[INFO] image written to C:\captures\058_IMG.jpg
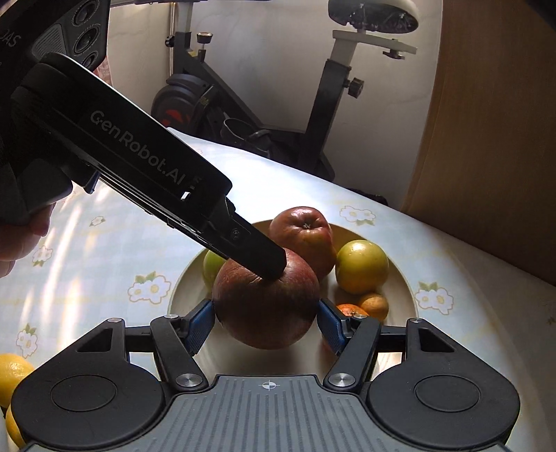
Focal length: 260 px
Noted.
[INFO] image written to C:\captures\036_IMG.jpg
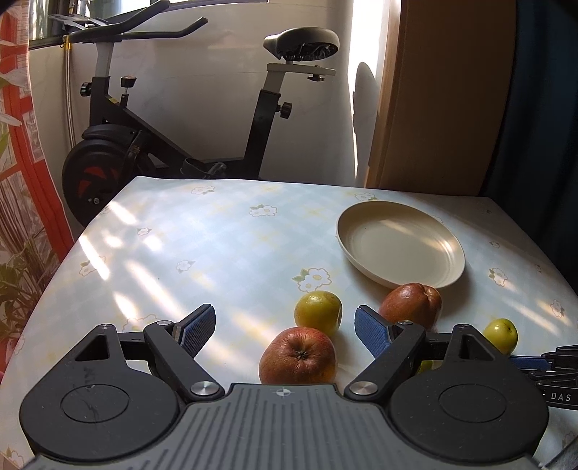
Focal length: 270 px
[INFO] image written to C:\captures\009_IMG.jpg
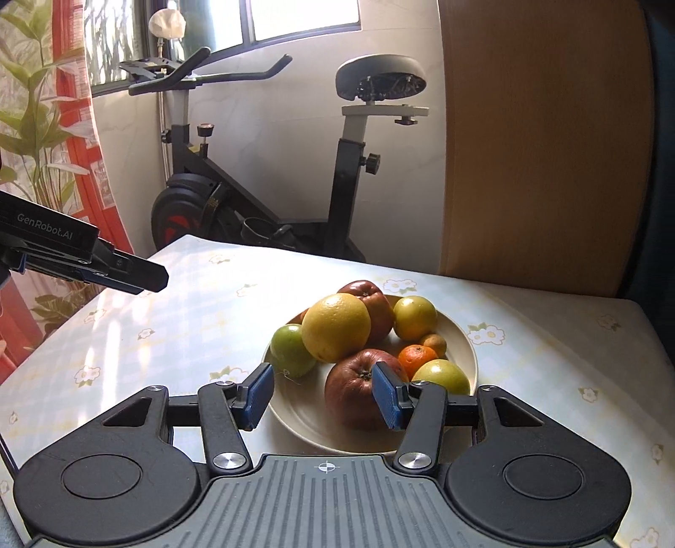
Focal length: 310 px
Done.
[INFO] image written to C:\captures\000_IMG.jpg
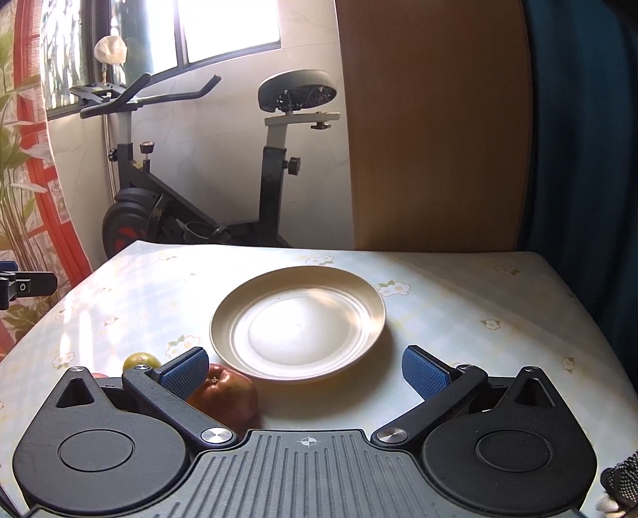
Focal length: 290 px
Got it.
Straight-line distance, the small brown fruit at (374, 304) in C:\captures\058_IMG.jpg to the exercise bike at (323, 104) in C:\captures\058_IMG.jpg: 0.585 m.
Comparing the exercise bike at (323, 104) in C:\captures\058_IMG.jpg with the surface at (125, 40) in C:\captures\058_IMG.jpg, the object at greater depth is the surface at (125, 40) in C:\captures\058_IMG.jpg.
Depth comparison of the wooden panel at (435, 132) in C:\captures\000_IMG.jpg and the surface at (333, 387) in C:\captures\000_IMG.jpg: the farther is the wooden panel at (435, 132) in C:\captures\000_IMG.jpg.
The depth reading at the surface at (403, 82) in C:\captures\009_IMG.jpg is 0.549 m.
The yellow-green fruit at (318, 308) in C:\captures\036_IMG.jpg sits 0.236 m from the camera.
